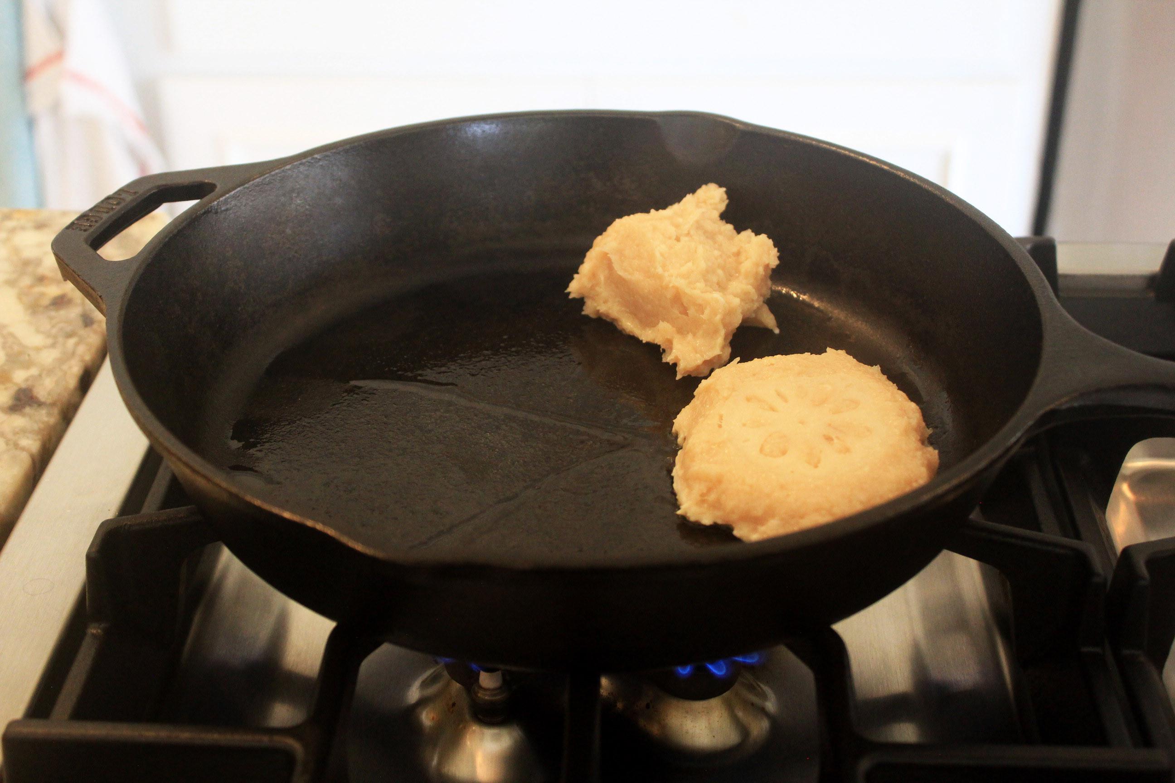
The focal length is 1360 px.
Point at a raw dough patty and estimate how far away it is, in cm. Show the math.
Pixel: (796, 444)
Edges: (676, 463), (925, 427)
Size in the image = √((925 - 676)² + (463 - 427)²) = 252 px
Real size ≈ 9.1 cm
Distance = focal length · real size / size in the image = 1360 · 9.1 / 252 = 49.1 cm
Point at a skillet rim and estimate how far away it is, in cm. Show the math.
Pixel: (678, 560)
Edges: (114, 370), (1031, 391)
Size in the image = √((1031 - 114)² + (391 - 370)²) = 917 px
Real size ≈ 26.4 cm
Distance = focal length · real size / size in the image = 1360 · 26.4 / 917 = 39.2 cm
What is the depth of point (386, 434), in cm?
52.9
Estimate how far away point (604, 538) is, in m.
0.476
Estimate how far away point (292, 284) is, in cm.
61.7
